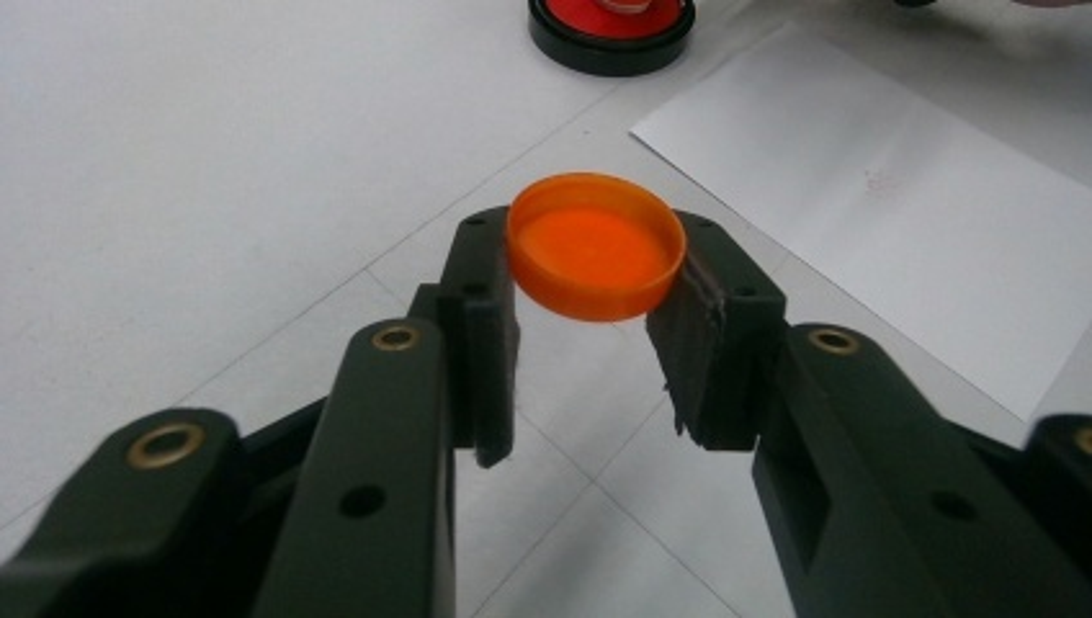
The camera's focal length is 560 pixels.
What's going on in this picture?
A two-fingered gripper is pinching a shallow orange plastic piece over a light surface marked with thin lines, with a white sheet and a round red and black object further away.
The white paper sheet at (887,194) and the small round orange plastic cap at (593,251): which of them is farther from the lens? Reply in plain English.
Given the white paper sheet at (887,194) and the small round orange plastic cap at (593,251), the farther one from the lens is the white paper sheet.
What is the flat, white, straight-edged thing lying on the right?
It looks like a sheet of white paper.
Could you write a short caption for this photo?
A dark robotic gripper holds a round orange cap above a pale surface.
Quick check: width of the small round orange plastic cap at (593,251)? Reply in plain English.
The breadth of the small round orange plastic cap at (593,251) is about 3.2 cm.
